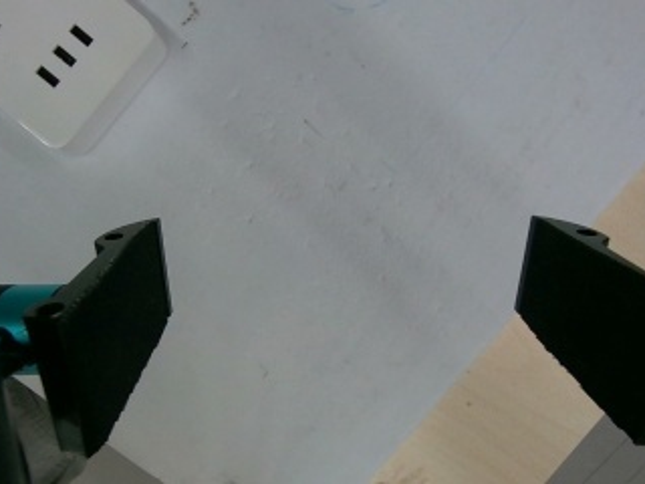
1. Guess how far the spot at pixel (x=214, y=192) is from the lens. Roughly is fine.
26 cm
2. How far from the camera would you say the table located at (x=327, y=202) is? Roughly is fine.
27 cm
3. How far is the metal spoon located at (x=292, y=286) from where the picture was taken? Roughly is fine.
I don't see the metal spoon anywhere in the frame.
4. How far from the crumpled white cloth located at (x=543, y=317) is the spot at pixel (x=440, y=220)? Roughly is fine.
I can't find the crumpled white cloth in this picture.
